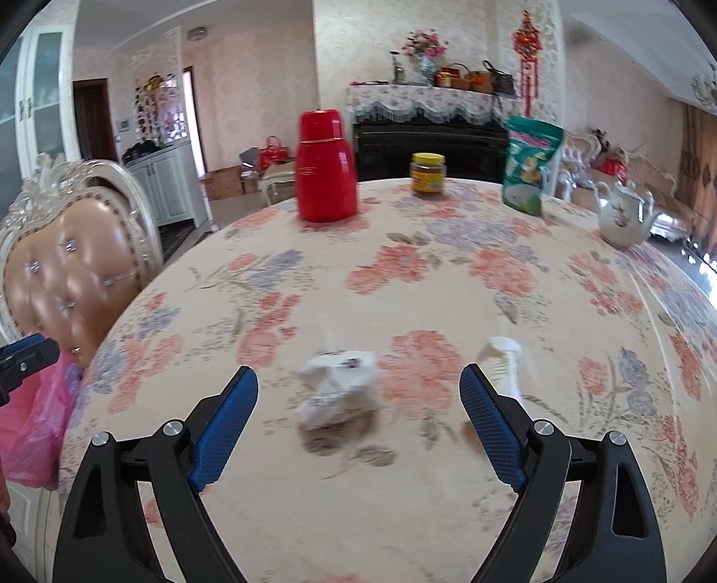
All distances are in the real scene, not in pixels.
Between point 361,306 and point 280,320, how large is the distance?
0.341 feet

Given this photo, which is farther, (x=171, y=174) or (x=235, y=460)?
(x=171, y=174)

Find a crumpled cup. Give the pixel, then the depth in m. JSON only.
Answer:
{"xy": [337, 383], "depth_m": 0.216}

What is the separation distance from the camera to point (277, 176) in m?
2.530

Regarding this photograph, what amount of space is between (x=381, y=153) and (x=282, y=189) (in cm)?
141.9

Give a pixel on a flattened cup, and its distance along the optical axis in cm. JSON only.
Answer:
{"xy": [503, 367], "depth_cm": 21.7}

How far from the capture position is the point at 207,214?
3078mm

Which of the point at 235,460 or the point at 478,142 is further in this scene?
the point at 478,142

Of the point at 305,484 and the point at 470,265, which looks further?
the point at 470,265

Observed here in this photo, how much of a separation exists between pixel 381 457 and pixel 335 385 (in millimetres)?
73

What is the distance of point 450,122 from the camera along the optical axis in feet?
6.653

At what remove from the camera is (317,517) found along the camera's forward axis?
0.163 m

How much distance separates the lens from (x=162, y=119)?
2228 mm

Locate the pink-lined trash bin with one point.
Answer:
(39,420)

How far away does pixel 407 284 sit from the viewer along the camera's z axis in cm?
39.8

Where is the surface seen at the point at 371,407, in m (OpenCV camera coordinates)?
(0.012, 0.106, 0.245)

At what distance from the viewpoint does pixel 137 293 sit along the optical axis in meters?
0.510

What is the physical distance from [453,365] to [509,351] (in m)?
0.069

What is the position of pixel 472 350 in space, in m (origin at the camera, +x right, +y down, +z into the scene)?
(0.126, 0.065, 0.293)

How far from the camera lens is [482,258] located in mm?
446
